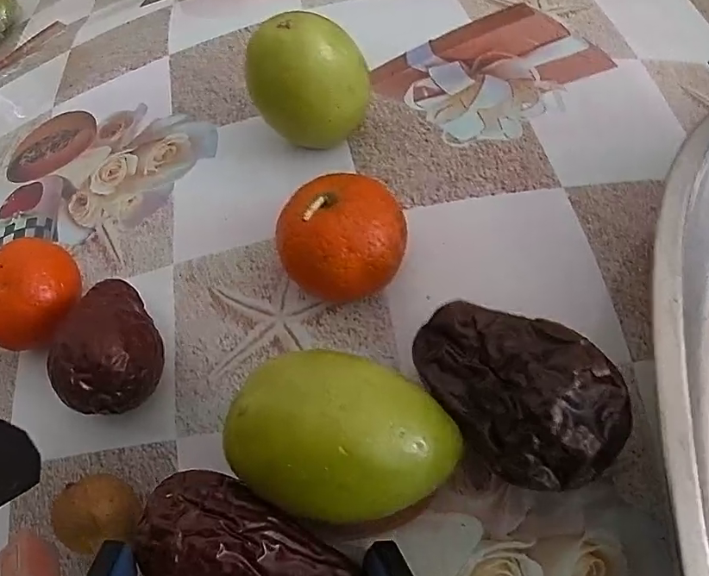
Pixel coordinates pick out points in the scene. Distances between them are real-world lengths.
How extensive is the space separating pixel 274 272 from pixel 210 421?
0.166ft

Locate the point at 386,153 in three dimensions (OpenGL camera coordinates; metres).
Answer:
(0.012, 0.047, -0.182)

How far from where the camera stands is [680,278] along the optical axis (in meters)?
0.111

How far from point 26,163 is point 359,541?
0.227 meters

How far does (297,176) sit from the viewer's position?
183 millimetres

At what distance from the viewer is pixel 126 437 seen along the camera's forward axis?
14.4 centimetres

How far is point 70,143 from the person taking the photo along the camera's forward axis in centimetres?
21.8

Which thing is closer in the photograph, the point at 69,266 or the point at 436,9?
the point at 69,266

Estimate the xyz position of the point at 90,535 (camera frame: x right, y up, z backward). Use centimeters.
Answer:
(-6.8, -6.3, -11.4)

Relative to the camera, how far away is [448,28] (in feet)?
0.680

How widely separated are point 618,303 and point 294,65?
0.116 metres

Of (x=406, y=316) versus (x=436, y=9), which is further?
(x=436, y=9)

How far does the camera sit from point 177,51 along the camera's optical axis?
23.2 centimetres

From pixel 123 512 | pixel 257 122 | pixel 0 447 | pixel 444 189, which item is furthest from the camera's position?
pixel 257 122

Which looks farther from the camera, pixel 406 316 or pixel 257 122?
pixel 257 122

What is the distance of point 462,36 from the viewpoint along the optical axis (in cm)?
20.4

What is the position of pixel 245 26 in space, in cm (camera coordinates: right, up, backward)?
(-4.4, 12.8, -23.0)

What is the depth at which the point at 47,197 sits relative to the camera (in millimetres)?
204

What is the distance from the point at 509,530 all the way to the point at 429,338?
0.169ft

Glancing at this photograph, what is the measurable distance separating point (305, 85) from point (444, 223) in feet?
0.194

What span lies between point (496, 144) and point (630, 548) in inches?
5.20

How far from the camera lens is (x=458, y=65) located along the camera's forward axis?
197mm

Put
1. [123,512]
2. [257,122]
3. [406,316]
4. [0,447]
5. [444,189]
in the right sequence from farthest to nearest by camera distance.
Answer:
[257,122] > [444,189] > [406,316] > [123,512] > [0,447]
